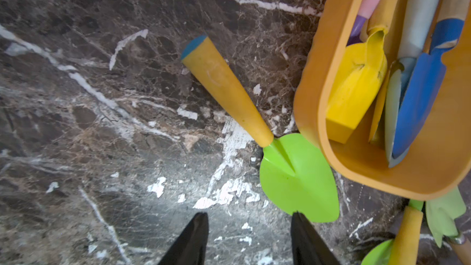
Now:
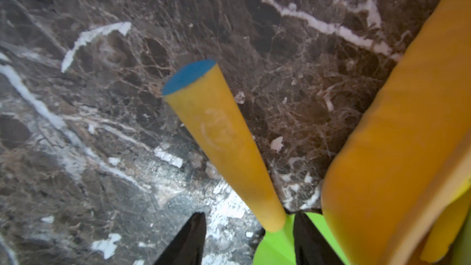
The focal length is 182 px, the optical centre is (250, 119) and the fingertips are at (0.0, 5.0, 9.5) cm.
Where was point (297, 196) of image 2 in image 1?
[280, 124]
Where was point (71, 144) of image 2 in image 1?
[123, 117]
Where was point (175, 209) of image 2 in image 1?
[199, 150]
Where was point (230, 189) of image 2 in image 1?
[233, 127]
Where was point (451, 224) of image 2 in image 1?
[379, 108]
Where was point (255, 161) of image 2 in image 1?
[243, 92]
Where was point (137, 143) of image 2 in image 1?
[165, 108]
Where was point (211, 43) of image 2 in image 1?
[200, 31]
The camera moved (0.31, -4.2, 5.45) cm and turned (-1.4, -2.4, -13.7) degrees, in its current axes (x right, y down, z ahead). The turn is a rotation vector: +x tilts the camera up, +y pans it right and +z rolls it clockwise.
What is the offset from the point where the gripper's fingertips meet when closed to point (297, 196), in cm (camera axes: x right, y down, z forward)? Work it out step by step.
In image 1: (280, 124)
Lens distortion: small
Corrected for the turn = (280, 124) rotated by (1.4, 2.4, 13.7) degrees = (286, 128)
Disparity in y = 128 - 196 = -68 px
Pixels from centre = 128 - 119 = 9 px
Depth = (focal length · move down - pixels from centre · move ahead) / disparity = (182 · (-4.2) - 9 · 5.45) / (-68) = (-764.4 - 49.05) / (-68) = -813.45 / (-68) = 12.0 cm
Right of the camera ≈ 3.2 cm
Down from the camera ≈ 4.8 cm
Offset = (right, down, depth) - fingertips = (3.2, 4.8, 12.0) - (0.0, 5.0, 9.5) = (3.2, -0.2, 2.5) cm
Between the fingers? no
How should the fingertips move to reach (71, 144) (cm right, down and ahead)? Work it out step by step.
In image 1: (123, 117)
Lens distortion: small
Corrected for the turn = (123, 117) rotated by (1.4, 2.4, 13.7) degrees = (138, 84)
Disparity in x = 138 - 71 = 67 px
Pixels from centre = 138 - 250 = -112 px
Depth = (focal length · move right - pixels from centre · move ahead) / disparity = (182 · 0.31 - (-112) · 5.45) / 67 = (56.42 - (-610.4)) / 67 = 666.82 / 67 = 10.0 cm
Right of the camera = (x - centre x) · depth / focal length = (71 - 250) · 10.0 / 182 = -9.8 cm
Down from the camera = (y - centre y) · depth / focal length = (144 - 119) · 10.0 / 182 = 1.4 cm
Offset = (right, down, depth) - fingertips = (-9.8, 1.4, 10.0) - (0.0, 5.0, 9.5) = (-9.8, -3.6, 0.5) cm
Between the fingers? no
